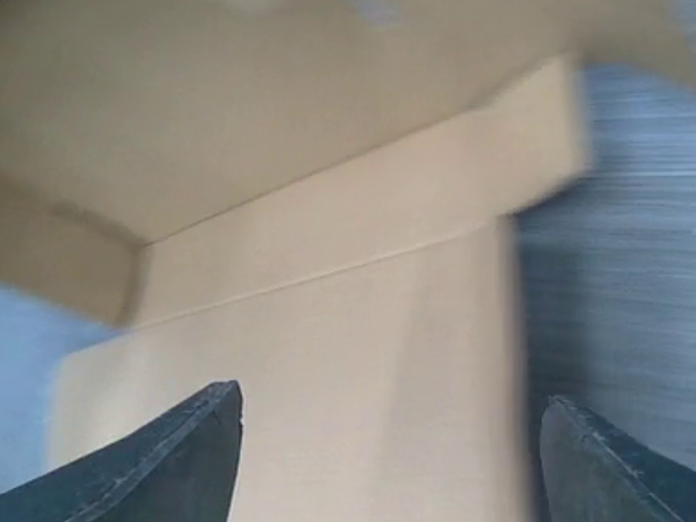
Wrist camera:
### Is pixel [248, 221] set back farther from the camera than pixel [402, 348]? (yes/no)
yes

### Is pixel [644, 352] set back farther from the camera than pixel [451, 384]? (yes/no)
no

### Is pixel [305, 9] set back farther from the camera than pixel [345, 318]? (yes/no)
no

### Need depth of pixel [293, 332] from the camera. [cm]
~37.7 cm

